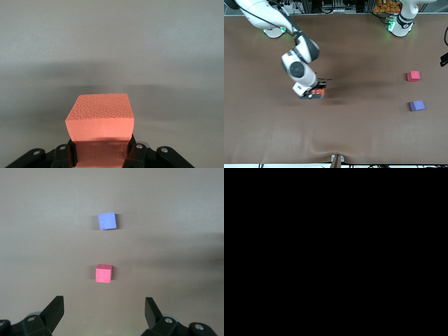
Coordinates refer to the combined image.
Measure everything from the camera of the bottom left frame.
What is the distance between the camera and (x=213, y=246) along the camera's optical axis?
564 mm

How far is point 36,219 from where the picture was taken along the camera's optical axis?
590 mm

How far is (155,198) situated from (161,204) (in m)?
0.035

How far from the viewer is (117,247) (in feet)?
1.940

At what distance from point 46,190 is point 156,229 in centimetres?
47.7

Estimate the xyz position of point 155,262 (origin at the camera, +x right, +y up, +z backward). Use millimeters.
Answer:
(189, -45, -594)

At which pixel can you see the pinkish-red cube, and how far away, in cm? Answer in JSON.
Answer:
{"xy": [103, 273], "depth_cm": 55.9}

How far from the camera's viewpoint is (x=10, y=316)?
69.7 centimetres

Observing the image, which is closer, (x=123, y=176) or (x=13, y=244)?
(x=123, y=176)

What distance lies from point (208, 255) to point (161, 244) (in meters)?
0.205

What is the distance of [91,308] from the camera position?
0.659 m

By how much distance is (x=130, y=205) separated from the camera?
1.817 feet

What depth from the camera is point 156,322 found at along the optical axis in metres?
0.108

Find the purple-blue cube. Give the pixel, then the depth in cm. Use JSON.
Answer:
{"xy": [107, 221], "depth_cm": 51.7}

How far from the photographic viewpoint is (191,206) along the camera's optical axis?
0.540 meters

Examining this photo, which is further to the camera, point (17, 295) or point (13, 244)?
point (17, 295)

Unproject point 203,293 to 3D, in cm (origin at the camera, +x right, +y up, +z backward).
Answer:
(40.8, -18.6, -60.7)

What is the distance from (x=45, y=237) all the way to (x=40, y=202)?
0.147 meters

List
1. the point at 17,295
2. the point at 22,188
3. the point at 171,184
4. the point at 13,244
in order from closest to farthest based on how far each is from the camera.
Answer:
the point at 171,184, the point at 22,188, the point at 13,244, the point at 17,295
